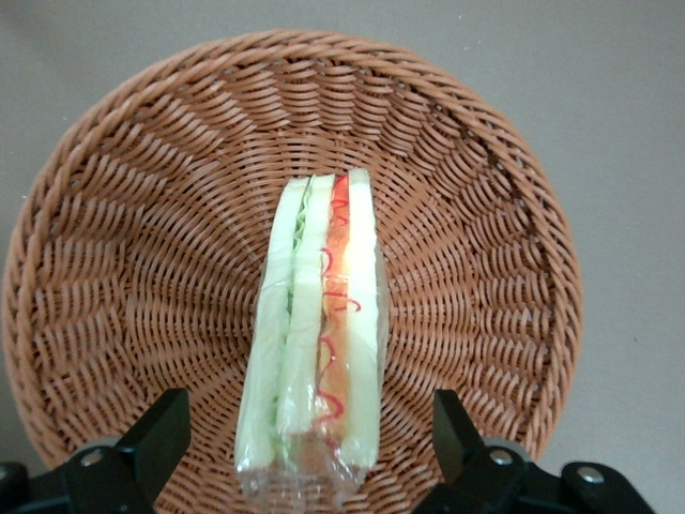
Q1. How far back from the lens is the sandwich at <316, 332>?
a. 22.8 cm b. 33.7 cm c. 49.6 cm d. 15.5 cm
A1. d.

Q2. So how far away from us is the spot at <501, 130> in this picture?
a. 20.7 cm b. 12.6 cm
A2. a.

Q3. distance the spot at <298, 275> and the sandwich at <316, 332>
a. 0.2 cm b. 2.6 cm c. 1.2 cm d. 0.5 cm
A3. b.

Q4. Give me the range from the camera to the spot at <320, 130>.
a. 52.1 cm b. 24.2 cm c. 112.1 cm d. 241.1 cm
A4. b.

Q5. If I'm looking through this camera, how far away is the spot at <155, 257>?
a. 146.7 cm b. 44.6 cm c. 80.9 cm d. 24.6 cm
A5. d.

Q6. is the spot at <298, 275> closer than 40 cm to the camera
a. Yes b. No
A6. a.

